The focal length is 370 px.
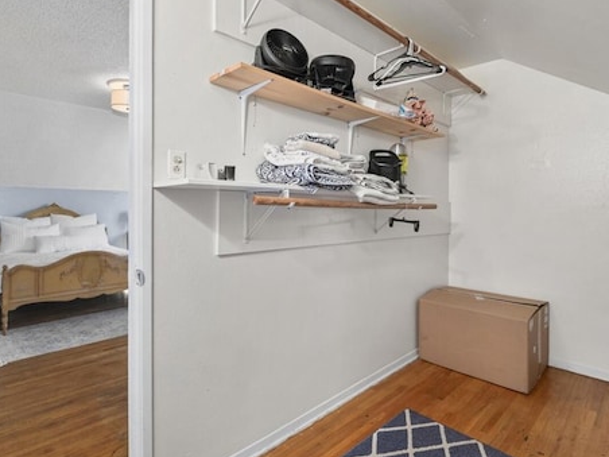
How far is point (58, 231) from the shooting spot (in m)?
4.85

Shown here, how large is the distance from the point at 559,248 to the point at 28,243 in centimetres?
565

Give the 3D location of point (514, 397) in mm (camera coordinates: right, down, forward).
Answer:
(1325, 1060, 2422)

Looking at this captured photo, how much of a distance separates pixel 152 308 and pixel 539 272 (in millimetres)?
2826

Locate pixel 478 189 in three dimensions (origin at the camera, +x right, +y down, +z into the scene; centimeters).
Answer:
(147, -34, 312)

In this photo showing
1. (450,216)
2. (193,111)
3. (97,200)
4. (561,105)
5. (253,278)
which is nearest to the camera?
(193,111)

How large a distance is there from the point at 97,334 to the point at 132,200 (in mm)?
2735

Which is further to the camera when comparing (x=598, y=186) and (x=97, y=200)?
(x=97, y=200)

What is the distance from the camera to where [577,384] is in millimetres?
2620

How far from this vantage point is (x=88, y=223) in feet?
16.9

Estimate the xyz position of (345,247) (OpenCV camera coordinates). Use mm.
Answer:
(249, 109, 2262)

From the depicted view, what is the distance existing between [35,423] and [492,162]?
11.8 ft

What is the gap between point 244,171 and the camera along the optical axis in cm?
169

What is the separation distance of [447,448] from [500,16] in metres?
2.29

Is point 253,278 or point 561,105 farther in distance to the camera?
point 561,105

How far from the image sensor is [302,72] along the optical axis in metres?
1.62

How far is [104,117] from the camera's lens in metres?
5.04

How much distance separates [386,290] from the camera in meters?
2.60

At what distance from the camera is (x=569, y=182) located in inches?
107

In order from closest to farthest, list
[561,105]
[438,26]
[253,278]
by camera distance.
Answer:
1. [253,278]
2. [438,26]
3. [561,105]

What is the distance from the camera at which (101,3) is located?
2.10 metres

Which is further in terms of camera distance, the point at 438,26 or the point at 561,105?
the point at 561,105

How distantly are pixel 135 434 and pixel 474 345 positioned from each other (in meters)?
2.19
